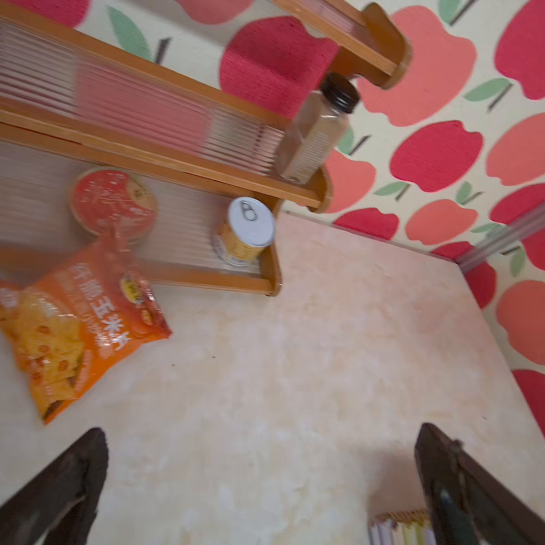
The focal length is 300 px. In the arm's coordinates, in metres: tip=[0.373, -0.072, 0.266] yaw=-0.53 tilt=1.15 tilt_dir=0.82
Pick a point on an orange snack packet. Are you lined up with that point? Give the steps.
Orange snack packet: at (76, 330)
Going straight down, the gripper lands at: (133, 482)
Offset right in the picture ≈ -0.080 m
Offset up in the picture ≈ 0.104 m
Picture right, in the arm's axes = (cos(yaw), sin(yaw)) = (cos(-0.53), sin(-0.53)) = (0.863, -0.506)
Picture up, in the arm's axes = (-sin(yaw), cos(yaw)) = (0.506, 0.863)
Move = offset right · picture right + offset up · picture up = -0.080 · (0.863, -0.506) + 0.104 · (0.506, 0.863) = (-0.016, 0.130) m
New position = tip + move = (0.373, -0.072) + (-0.016, 0.130) = (0.357, 0.058) m
Length of the move = √((-0.016)² + 0.130²) = 0.131 m
Lined up (within 0.02 m)? 0.131 ≥ 0.02, so no
